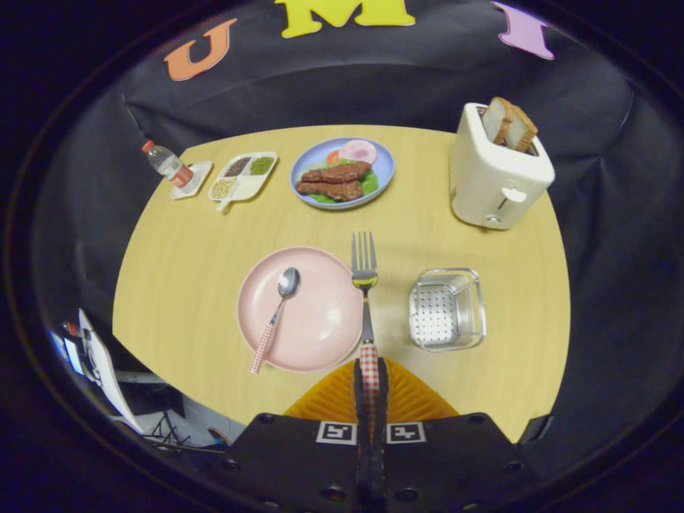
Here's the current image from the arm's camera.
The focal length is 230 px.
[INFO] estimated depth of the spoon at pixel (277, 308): 335 mm
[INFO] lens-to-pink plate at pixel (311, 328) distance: 326 mm
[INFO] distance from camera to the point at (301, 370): 278 mm
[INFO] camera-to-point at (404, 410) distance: 75 mm
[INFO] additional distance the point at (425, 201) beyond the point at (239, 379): 87 mm
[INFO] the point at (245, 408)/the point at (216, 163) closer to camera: The point at (245, 408)
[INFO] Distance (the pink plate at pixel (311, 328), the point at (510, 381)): 334 mm
